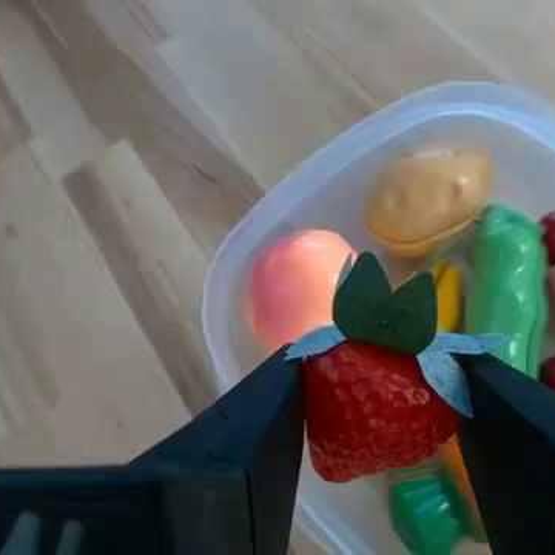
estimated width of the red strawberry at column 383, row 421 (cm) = 2.3
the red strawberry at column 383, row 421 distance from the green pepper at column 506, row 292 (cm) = 11.4
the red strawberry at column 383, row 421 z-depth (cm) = 8.6
